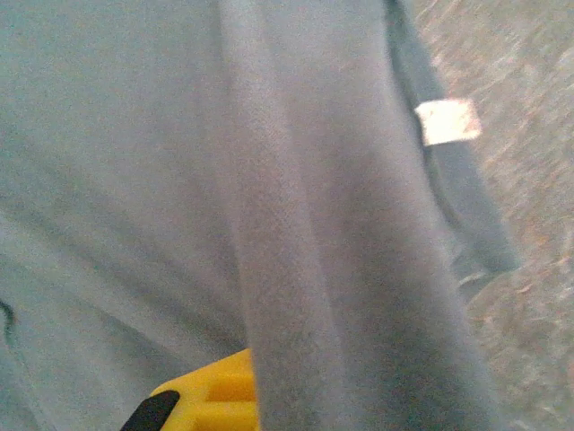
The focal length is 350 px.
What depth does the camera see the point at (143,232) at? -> About 23.3 cm.
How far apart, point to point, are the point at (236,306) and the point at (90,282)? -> About 9.5 cm.
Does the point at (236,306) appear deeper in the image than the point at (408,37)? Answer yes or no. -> No.
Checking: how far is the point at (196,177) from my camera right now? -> About 24.3 cm.
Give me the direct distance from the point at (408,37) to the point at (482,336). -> About 23.9 cm.
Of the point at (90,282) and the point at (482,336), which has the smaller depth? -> The point at (90,282).
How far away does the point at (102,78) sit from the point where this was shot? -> About 23.7 cm.
